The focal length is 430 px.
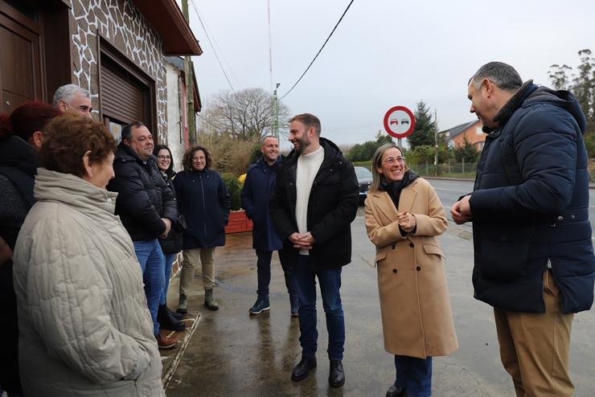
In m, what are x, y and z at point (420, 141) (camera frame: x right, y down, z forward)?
(15.26, -7.11, 52.78)

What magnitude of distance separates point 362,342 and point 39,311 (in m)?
3.01

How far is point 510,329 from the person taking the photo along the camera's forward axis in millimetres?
2176

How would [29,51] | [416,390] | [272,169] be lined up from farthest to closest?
[272,169] > [29,51] > [416,390]

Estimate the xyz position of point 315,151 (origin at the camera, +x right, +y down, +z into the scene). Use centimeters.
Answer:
(14, -37, 339)

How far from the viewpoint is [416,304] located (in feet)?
9.29

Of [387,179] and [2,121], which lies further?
[387,179]

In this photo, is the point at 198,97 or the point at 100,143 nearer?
the point at 100,143

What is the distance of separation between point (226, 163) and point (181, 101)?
9.39m

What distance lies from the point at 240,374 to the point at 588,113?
4678cm

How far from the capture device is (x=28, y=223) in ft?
4.84

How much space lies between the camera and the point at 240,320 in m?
4.53

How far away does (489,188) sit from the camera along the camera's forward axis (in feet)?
6.99

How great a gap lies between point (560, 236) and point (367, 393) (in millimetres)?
1771

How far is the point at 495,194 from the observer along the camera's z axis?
1997mm

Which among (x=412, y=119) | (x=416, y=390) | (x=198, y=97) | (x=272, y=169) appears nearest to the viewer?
(x=416, y=390)

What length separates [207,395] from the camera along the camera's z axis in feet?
9.99

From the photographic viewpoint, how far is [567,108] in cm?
195

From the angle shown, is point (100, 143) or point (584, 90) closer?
point (100, 143)

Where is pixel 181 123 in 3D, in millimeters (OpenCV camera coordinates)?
(-2666, -1725, 9797)

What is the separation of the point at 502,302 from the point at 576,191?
618 millimetres

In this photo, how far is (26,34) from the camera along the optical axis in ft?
11.1

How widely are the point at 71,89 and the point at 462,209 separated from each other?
8.60 ft
